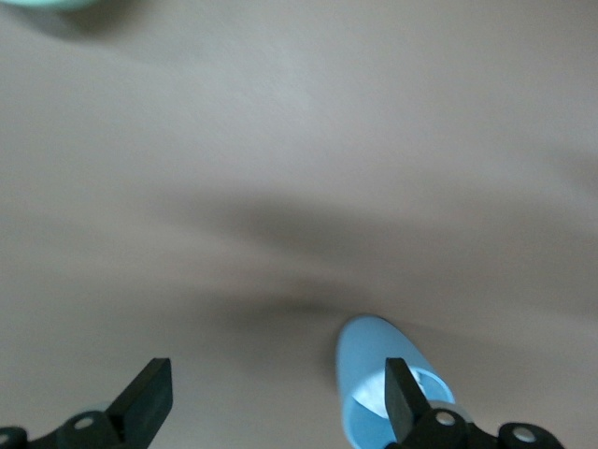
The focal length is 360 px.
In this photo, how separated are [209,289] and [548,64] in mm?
353

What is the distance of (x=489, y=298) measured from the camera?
1.150 feet

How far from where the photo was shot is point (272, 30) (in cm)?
28.7

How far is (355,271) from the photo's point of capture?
336mm

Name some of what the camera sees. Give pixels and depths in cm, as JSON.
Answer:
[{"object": "cup", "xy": [369, 374], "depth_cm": 24.9}]

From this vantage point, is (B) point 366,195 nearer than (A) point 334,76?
No

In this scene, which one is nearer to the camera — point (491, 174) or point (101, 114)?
point (101, 114)

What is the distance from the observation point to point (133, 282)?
0.33m

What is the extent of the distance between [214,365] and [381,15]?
0.34 metres

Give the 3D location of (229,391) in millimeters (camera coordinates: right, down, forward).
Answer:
(-72, 161, 356)

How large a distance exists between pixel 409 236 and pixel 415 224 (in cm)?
1.2

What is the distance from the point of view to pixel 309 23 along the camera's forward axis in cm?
28.7

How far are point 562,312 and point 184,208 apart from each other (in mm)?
379

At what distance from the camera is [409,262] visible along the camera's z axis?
1.106 ft

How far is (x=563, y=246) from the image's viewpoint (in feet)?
1.12

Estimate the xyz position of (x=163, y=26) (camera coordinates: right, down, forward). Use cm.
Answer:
(-10.9, -15.8, 28.1)

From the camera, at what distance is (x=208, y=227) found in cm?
31.9
